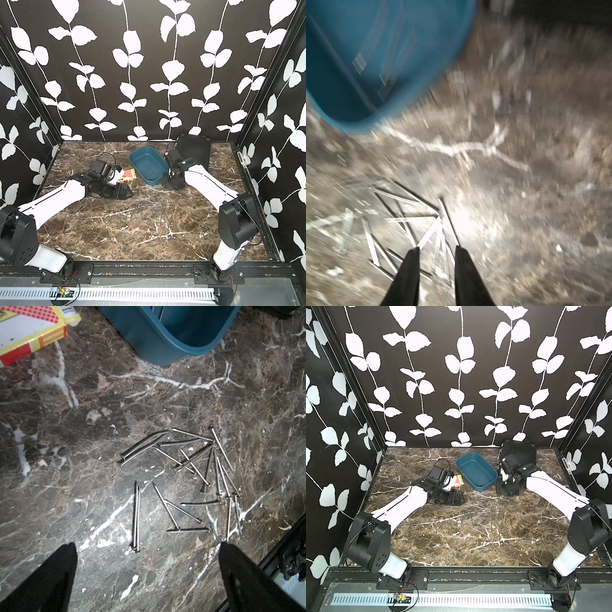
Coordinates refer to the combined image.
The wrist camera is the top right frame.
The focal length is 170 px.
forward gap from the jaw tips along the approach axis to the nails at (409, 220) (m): 0.107
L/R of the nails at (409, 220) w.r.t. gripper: left
